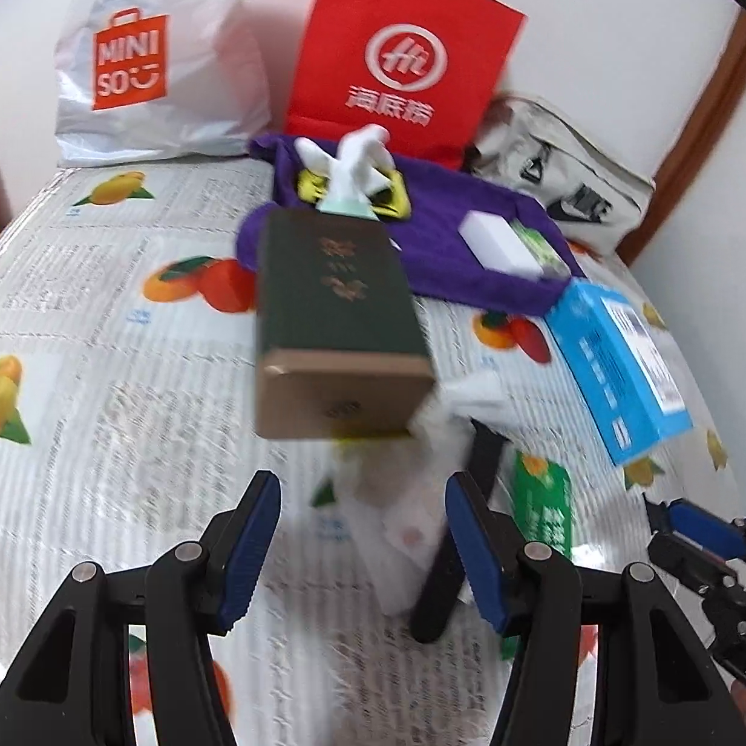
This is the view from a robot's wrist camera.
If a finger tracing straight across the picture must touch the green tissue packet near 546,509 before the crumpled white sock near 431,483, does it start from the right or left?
right
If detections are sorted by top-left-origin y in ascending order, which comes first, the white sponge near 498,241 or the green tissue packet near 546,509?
the white sponge
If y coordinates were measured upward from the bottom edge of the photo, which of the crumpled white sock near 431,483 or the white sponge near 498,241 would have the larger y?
the white sponge
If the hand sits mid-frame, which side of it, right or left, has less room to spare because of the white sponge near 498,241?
right
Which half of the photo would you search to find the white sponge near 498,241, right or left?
right
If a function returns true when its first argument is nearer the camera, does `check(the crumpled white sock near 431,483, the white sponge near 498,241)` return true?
yes
